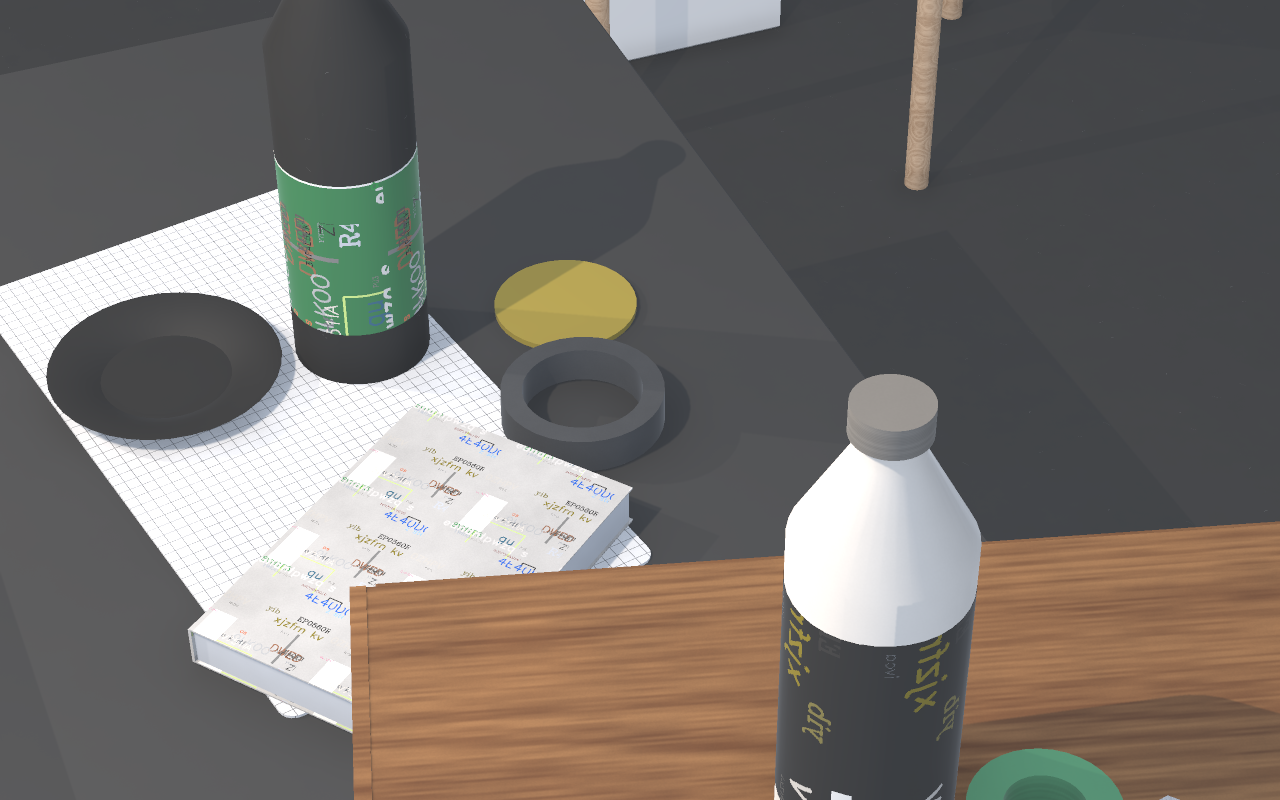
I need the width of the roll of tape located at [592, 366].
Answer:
0.10 meters.
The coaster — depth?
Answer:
1.80 meters.
